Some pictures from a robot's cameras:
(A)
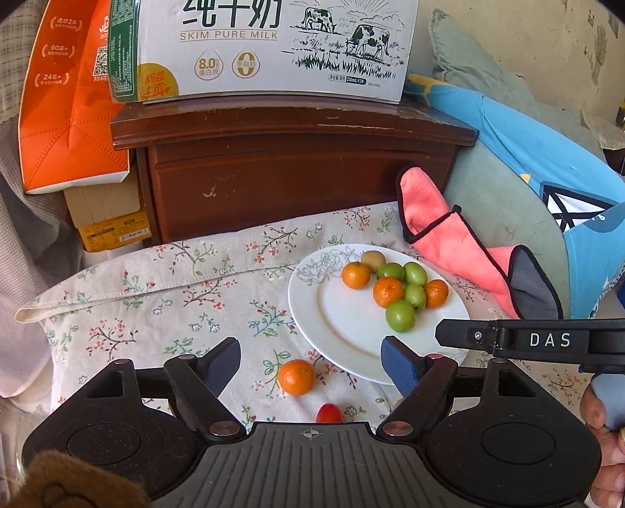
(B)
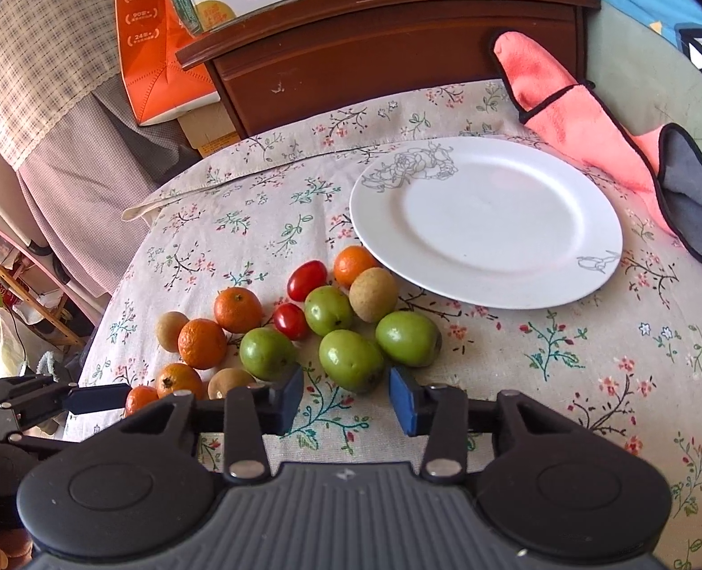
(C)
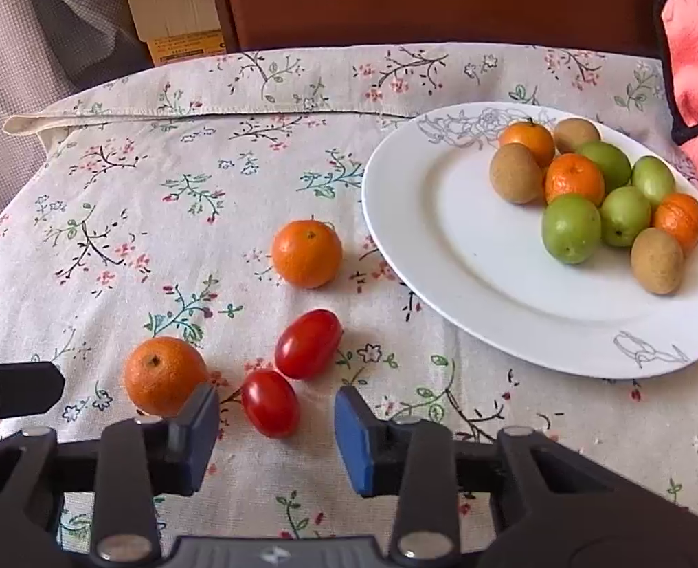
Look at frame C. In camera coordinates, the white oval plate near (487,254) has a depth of 0.229 meters.
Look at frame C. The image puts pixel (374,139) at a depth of 0.307 meters.
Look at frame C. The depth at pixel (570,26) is 0.301 meters.
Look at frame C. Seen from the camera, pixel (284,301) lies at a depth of 0.222 meters.
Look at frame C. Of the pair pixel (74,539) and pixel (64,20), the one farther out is pixel (64,20).
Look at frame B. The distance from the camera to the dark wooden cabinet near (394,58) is 0.301 meters.
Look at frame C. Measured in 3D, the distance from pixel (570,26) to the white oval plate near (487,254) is 0.202 meters.
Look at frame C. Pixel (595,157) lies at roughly 0.247 meters from the camera.
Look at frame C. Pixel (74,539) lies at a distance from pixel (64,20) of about 0.499 meters.
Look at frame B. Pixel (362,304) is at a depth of 0.175 meters.
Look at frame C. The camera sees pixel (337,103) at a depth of 0.326 meters.
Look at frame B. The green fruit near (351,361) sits 0.156 meters from the camera.
